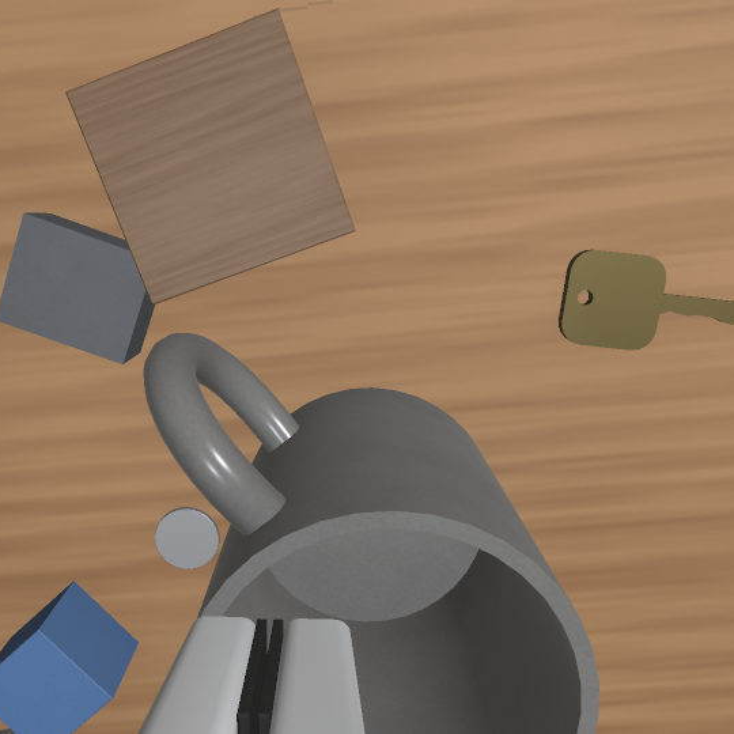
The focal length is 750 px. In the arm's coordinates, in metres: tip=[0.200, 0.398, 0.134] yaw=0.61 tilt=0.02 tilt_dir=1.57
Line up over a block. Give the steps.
Block: pixel (75, 288)
Going straight down, the gripper lands at: (301, 472)
Offset right in the picture ≈ -0.055 m
Offset up in the picture ≈ 0.051 m
Picture right, in the arm's axes = (cos(yaw), sin(yaw)) = (cos(0.61), sin(0.61)) = (0.820, 0.573)
Picture up, in the arm's axes = (-sin(yaw), cos(yaw)) = (-0.573, 0.820)
Move = offset right * picture right + offset up * picture up = -0.055 * (0.820, 0.573) + 0.051 * (-0.573, 0.820) = (-0.074, 0.010) m
Target = tip + move = (0.200, 0.398) + (-0.074, 0.010) = (0.126, 0.408) m
Distance to move = sqrt((-0.074)^2 + 0.010^2) = 0.075 m
Lined up before moving (within 0.02 m)? 0.075 >= 0.02, so no
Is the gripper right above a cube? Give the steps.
Cube: pixel (57, 666)
Going straight down, the gripper lands at: (301, 472)
Offset right in the picture ≈ -0.061 m
Offset up in the picture ≈ -0.045 m
Picture right, in the arm's axes = (cos(yaw), sin(yaw)) = (cos(0.61), sin(0.61)) = (0.820, 0.573)
Picture up, in the arm's axes = (-sin(yaw), cos(yaw)) = (-0.573, 0.820)
Move = offset right * picture right + offset up * picture up = -0.061 * (0.820, 0.573) + (-0.045) * (-0.573, 0.820) = (-0.024, -0.072) m
Target = tip + move = (0.200, 0.398) + (-0.024, -0.072) = (0.176, 0.326) m
Distance to move = sqrt((-0.024)^2 + (-0.072)^2) = 0.076 m
Lined up (within 0.02 m)? 0.076 >= 0.02, so no
